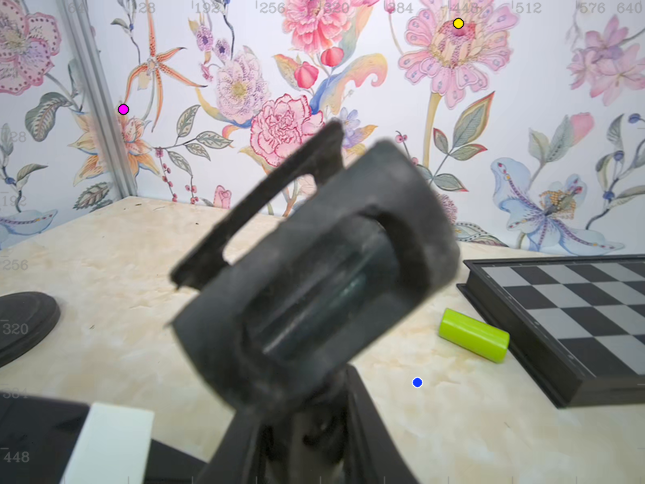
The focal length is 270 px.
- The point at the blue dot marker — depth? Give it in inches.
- ~10.5 inches
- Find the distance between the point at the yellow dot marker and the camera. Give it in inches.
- ~15.8 inches
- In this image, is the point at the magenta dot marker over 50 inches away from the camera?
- nope
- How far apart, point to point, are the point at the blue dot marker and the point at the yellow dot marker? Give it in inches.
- ~17.9 inches
